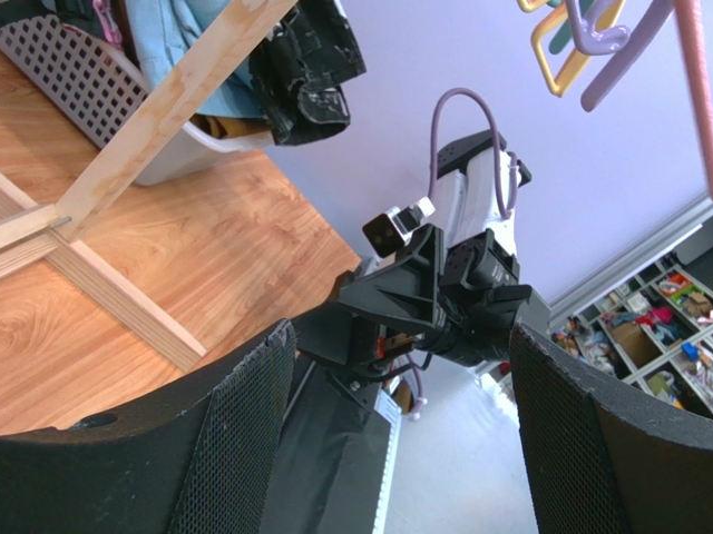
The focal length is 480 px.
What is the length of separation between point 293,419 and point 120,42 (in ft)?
1.167

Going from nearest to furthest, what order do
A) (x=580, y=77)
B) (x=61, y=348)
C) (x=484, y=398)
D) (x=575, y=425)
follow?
(x=575, y=425)
(x=61, y=348)
(x=580, y=77)
(x=484, y=398)

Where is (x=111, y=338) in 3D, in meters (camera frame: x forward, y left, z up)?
(0.367, 0.177, -0.052)

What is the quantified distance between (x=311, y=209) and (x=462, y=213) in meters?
0.310

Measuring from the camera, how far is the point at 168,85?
0.309 m

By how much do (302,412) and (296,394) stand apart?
0.79 inches

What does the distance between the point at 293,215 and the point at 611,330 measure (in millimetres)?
5718

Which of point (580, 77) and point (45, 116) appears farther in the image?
point (580, 77)

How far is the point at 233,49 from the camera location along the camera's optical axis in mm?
296

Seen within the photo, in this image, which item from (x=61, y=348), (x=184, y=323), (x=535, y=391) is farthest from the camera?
(x=184, y=323)

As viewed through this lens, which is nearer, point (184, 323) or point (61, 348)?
point (61, 348)

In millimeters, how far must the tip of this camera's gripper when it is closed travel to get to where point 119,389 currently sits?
271

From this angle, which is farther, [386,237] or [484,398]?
[484,398]

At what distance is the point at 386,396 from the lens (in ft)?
1.981

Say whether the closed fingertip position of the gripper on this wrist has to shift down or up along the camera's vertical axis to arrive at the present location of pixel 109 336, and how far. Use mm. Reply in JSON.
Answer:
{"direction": "down", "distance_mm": 31}

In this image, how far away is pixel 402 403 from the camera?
62.8cm

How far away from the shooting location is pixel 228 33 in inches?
11.49

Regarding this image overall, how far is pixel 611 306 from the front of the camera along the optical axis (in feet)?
18.974

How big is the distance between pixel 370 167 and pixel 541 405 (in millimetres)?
773

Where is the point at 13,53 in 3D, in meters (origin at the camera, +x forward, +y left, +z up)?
(0.474, 0.313, 0.196)

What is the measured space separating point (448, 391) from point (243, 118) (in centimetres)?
51.3

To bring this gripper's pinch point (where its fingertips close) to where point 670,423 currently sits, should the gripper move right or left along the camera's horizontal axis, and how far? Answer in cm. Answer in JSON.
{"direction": "right", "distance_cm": 3.7}

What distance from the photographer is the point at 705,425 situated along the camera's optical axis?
0.238 ft

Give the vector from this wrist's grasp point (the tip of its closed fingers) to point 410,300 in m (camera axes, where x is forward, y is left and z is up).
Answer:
(0.234, -0.030, -0.007)

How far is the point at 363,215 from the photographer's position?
2.873ft

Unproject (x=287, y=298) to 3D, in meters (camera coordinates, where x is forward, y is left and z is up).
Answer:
(0.586, 0.080, -0.038)

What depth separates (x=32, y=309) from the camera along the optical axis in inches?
13.27
